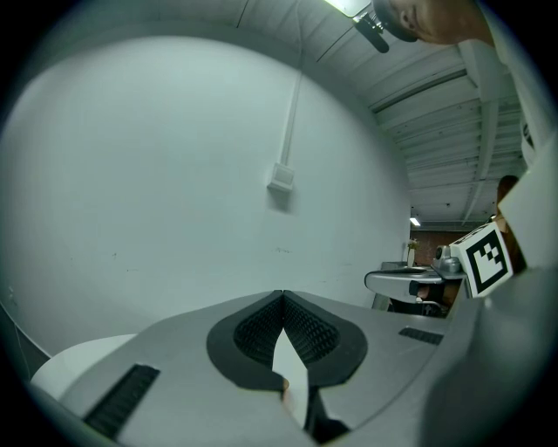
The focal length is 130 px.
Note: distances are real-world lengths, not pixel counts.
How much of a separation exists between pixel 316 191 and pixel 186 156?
0.52m

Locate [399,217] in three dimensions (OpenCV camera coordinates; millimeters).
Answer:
(1239, -68, 1099)

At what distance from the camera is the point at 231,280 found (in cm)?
41.2

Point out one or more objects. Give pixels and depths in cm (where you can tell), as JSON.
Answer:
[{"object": "wall box", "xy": [280, 177], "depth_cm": 44.6}, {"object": "thin conduit", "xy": [295, 95]}]

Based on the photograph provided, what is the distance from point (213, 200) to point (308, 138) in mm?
509

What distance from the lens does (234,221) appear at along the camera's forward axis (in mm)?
421

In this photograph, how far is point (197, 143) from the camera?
0.36 m

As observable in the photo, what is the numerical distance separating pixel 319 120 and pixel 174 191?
76.4 cm

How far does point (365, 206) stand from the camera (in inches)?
30.11

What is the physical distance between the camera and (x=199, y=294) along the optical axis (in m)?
0.36

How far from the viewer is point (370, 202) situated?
31.42 inches

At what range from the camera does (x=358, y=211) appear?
725mm

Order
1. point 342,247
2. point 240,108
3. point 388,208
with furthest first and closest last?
1. point 388,208
2. point 342,247
3. point 240,108

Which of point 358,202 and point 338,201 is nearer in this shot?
point 338,201

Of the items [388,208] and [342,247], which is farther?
[388,208]

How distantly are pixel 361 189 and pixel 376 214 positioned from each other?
252mm

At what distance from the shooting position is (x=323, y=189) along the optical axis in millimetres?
592

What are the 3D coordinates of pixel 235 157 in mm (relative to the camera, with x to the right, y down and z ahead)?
(-157, -233, 418)
